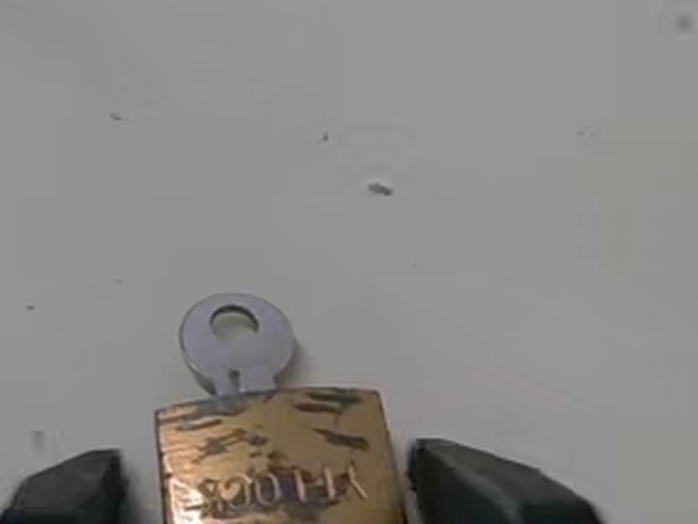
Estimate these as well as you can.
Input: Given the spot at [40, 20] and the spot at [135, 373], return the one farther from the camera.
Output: The spot at [40, 20] is the more distant one.
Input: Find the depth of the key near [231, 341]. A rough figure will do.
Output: Approximately 0.11 m.
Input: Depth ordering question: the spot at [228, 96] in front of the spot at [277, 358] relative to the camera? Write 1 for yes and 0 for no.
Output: 0
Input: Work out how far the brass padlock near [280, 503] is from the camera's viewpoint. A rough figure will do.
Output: It's roughly 0.10 m from the lens.
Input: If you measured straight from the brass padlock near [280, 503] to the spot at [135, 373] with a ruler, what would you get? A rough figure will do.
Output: The distance is about 0.03 m.
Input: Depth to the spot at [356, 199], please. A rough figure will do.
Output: Estimated at 0.13 m.
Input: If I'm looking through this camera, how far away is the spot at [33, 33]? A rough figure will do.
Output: The depth is 0.14 m.
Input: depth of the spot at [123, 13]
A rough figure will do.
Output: Its depth is about 0.15 m.
